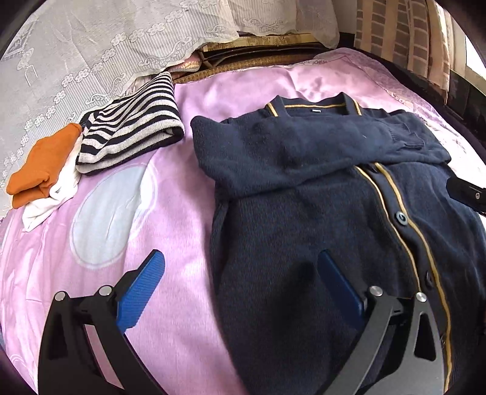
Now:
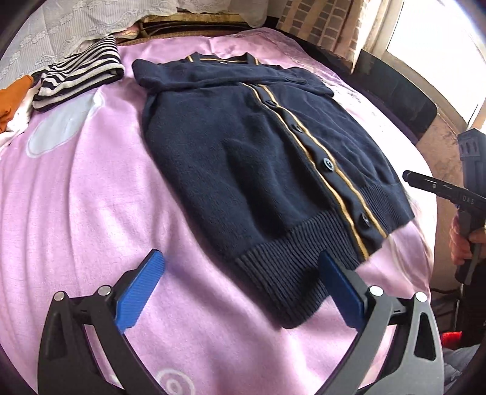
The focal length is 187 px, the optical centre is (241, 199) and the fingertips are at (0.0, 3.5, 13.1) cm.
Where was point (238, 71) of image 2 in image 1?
[348, 144]
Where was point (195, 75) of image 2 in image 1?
[286, 150]
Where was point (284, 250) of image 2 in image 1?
out of view
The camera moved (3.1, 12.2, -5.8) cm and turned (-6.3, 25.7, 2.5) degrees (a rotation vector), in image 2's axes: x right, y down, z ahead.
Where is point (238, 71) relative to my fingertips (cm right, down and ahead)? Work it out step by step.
In image 1: (348, 144)
Lens distortion: too large to triangulate
Depth by eye ≈ 24.7 cm
Right of the camera ≈ -0.4 cm
Down from the camera ≈ -20.4 cm
From the fingertips = (right, down, depth) − fingertips = (-0.4, -20.4, 24.7) − (0.0, 3.5, 13.1) = (-0.4, -23.9, 11.6) cm
Would the fingertips close on that exact spot? no
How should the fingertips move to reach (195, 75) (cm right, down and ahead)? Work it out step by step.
In image 1: (286, 150)
Lens distortion: too large to triangulate
Depth by eye ≈ 23.6 cm
Right of the camera ≈ -7.0 cm
Down from the camera ≈ -19.1 cm
From the fingertips = (right, down, depth) − fingertips = (-7.0, -19.1, 23.6) − (0.0, 3.5, 13.1) = (-7.0, -22.6, 10.5) cm
Would the fingertips close on that exact spot? no
